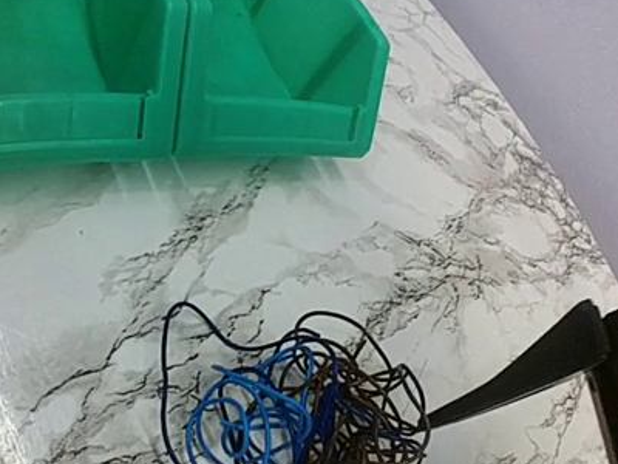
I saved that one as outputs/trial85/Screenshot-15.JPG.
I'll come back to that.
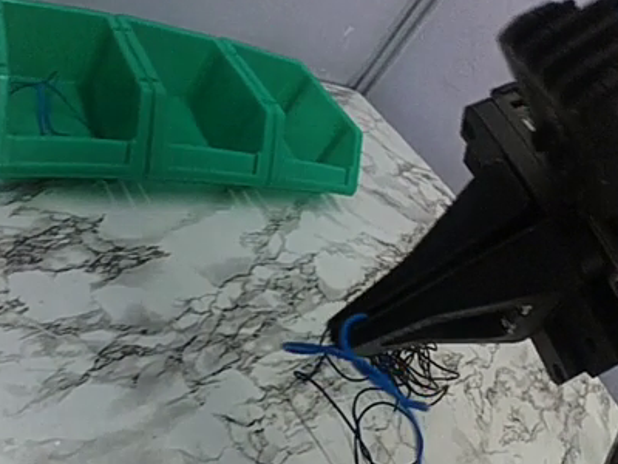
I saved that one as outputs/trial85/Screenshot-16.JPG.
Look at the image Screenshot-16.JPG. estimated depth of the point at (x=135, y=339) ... 31.1 cm
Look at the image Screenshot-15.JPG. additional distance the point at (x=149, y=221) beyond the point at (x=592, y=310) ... 7.8 cm
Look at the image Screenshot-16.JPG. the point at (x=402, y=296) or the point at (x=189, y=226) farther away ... the point at (x=189, y=226)
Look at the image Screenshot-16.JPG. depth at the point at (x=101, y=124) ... 42.6 cm
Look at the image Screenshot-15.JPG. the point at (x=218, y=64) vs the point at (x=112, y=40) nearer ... the point at (x=112, y=40)
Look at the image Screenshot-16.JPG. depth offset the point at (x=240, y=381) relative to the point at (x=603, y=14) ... 25.2 cm
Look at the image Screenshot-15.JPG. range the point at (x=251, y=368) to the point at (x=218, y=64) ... 19.1 cm
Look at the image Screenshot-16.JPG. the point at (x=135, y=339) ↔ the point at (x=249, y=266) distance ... 13.2 cm
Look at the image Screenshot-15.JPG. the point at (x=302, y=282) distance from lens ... 26.0 cm
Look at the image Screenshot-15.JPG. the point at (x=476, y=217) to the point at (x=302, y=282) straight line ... 18.1 cm
